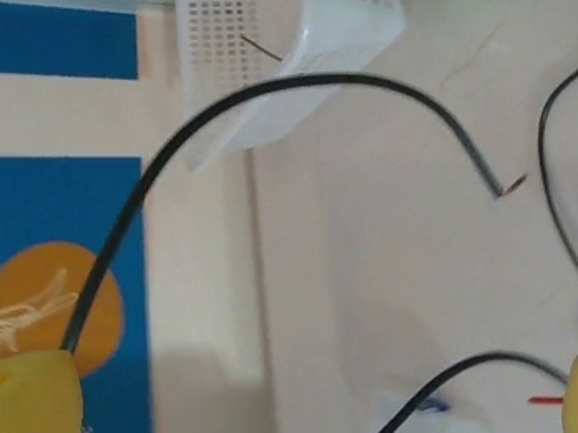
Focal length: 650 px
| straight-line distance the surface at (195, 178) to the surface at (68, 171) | 15.9 cm |
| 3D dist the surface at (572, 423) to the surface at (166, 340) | 75.8 cm |
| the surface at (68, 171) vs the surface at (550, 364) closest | The surface at (550, 364) |
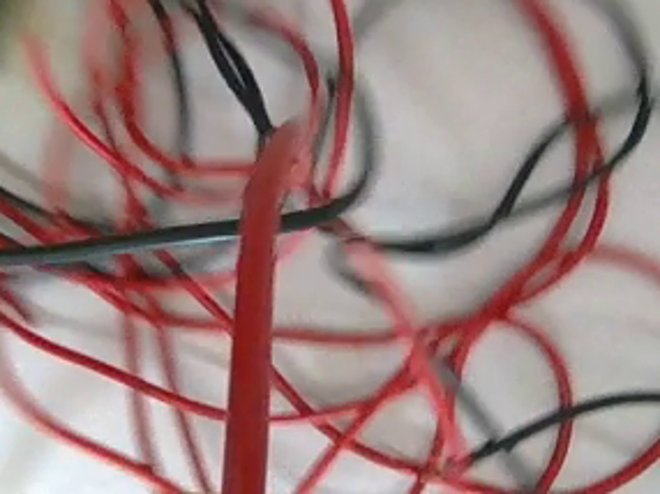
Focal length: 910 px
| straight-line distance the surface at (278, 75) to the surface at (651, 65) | 9.9 cm |
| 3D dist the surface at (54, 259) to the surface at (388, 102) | 10.1 cm |
